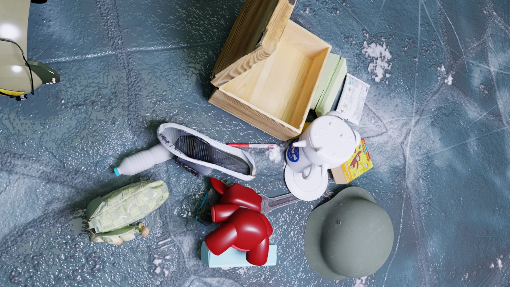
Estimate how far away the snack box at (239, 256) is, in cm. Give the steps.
Edges: (200, 254), (276, 257)
Actual size ~ 18.5 cm
Size in pixels = sqrt((276 - 200)**2 + (257 - 254)**2) = 76 px
Focal length ~ 370 px
Distance = focal length * actual size / size in pixels = 370 * 18.5 / 76 = 90.1 cm
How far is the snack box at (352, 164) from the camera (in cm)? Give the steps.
Edges: (368, 151), (335, 183)
Actual size ~ 13.0 cm
Size in pixels = sqrt((368 - 335)**2 + (183 - 151)**2) = 46 px
Distance = focal length * actual size / size in pixels = 370 * 13.0 / 46 = 104.6 cm
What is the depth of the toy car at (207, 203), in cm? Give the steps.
Edges: (213, 188), (201, 224)
Actual size ~ 9.3 cm
Size in pixels = sqrt((213 - 201)**2 + (224 - 188)**2) = 38 px
Distance = focal length * actual size / size in pixels = 370 * 9.3 / 38 = 90.6 cm
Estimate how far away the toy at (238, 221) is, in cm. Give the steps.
Edges: (248, 187), (248, 263)
Actual size ~ 17.4 cm
Size in pixels = 263 - 187 = 76 px
Distance = focal length * actual size / size in pixels = 370 * 17.4 / 76 = 84.7 cm
